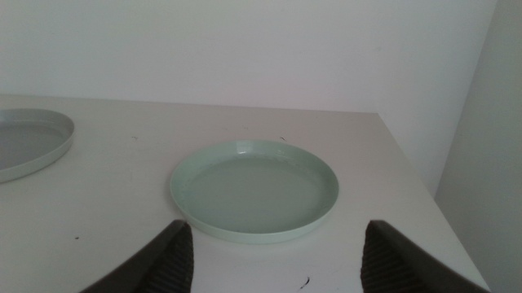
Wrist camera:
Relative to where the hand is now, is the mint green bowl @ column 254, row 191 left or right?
Left.

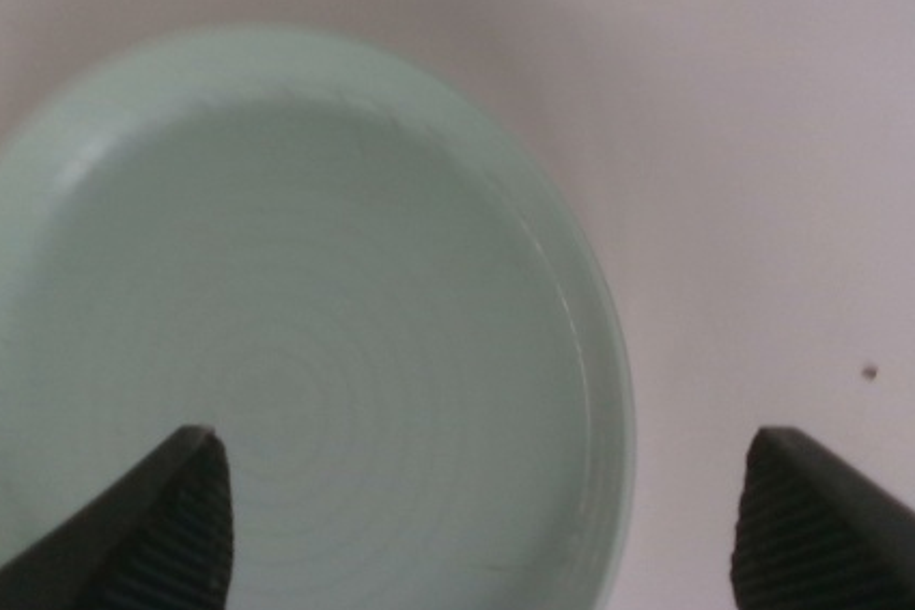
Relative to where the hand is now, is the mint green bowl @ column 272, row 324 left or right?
Left.

